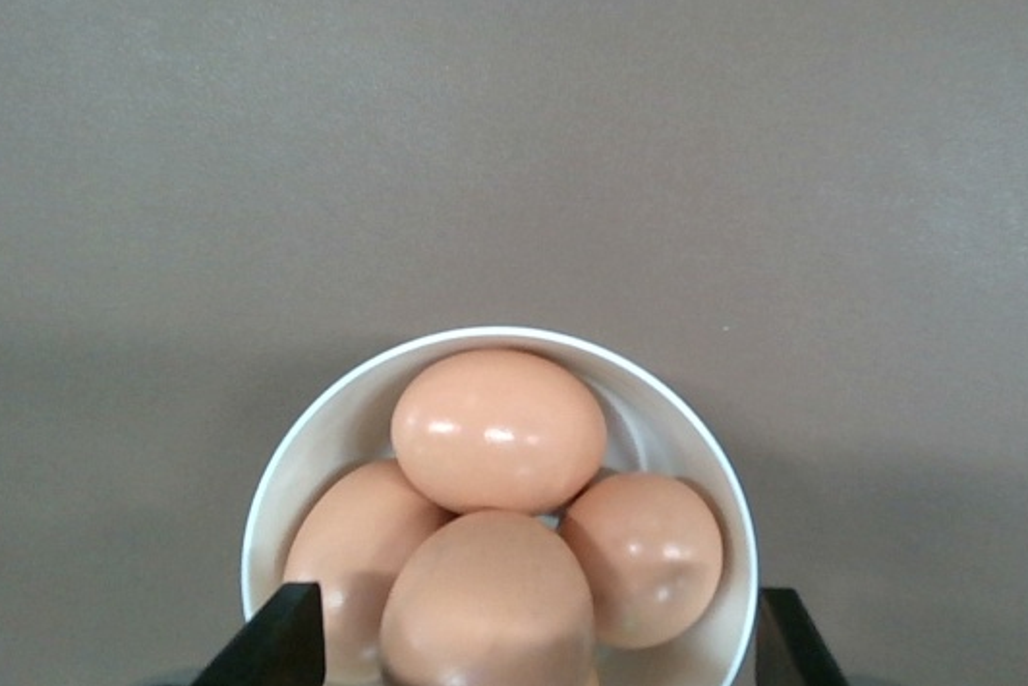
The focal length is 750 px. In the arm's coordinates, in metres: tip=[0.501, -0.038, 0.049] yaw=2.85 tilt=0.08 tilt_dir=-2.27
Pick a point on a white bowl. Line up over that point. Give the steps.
White bowl: pixel (717, 505)
Going straight down, the gripper lands at: (546, 603)
Gap right in the picture: about 0.041 m
Gap up in the picture: about 0.016 m
Picture right, in the arm's axes = (cos(yaw), sin(yaw)) = (cos(2.85), sin(2.85)) = (-0.958, 0.287)
Picture up, in the arm's axes = (-sin(yaw), cos(yaw)) = (-0.287, -0.958)
Move = gap right * picture right + gap up * picture up = 0.041 * (-0.958, 0.287) + 0.016 * (-0.287, -0.958) = (-0.044, -0.004) m
Goal = tip + move = (0.501, -0.038) + (-0.044, -0.004) = (0.457, -0.042) m
Length of the move = sqrt((-0.044)^2 + (-0.004)^2) = 0.044 m
Already lined up (within 0.02 m)? 0.044 >= 0.02, so no
